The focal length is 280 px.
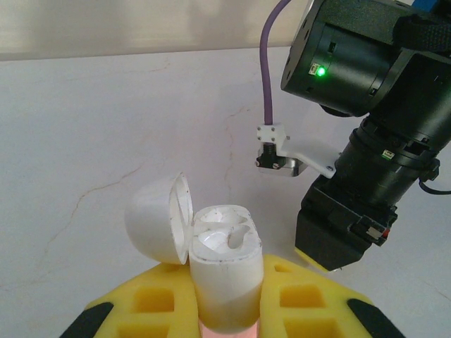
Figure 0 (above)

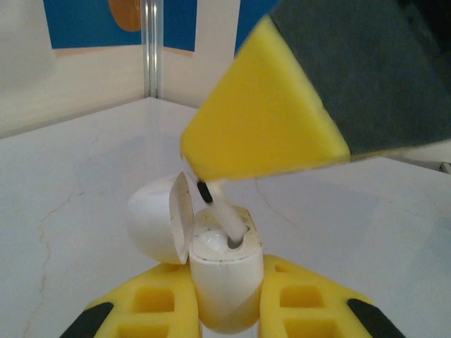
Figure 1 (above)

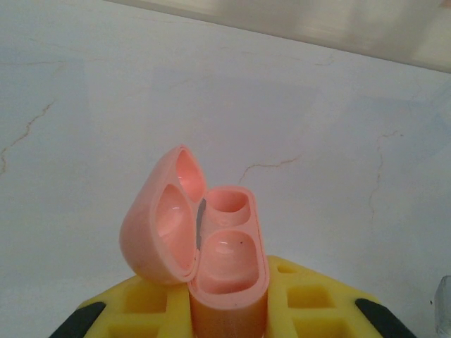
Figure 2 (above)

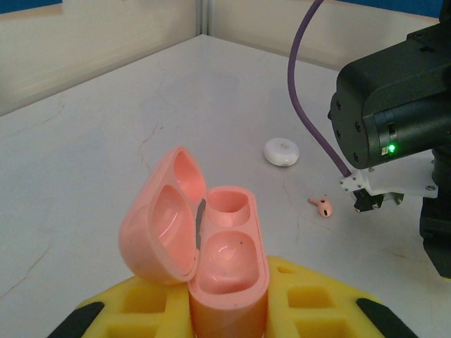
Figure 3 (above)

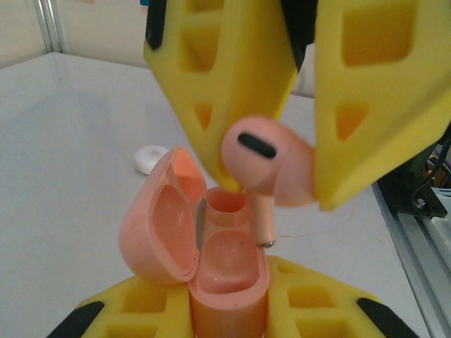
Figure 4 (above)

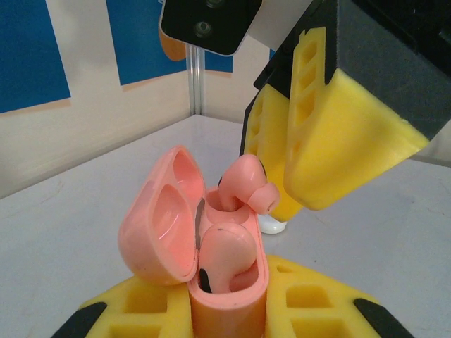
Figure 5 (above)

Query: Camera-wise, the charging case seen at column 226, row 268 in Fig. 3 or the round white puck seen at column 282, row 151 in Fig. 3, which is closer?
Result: The charging case.
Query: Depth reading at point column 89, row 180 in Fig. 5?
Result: 51.6 centimetres.
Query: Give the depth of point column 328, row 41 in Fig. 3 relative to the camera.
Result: 66.0 centimetres.
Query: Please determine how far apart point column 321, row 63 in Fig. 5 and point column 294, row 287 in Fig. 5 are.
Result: 6.8 centimetres.
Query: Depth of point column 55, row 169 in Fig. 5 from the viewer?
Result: 56.1 centimetres.
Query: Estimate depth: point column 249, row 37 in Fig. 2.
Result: 46.9 centimetres.
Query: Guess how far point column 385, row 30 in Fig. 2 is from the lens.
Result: 58.0 centimetres.
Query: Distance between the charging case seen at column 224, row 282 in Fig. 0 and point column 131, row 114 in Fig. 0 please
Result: 36.1 centimetres.
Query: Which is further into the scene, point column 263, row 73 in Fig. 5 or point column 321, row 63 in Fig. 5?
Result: Point column 263, row 73 in Fig. 5.
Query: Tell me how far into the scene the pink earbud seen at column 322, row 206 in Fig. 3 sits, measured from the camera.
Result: 31.8 centimetres.
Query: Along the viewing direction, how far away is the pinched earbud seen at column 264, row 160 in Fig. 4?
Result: 5.0 centimetres.
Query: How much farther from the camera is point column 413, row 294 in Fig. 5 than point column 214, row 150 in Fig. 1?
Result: 23.6 centimetres.
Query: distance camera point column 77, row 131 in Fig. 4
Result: 40.8 centimetres.
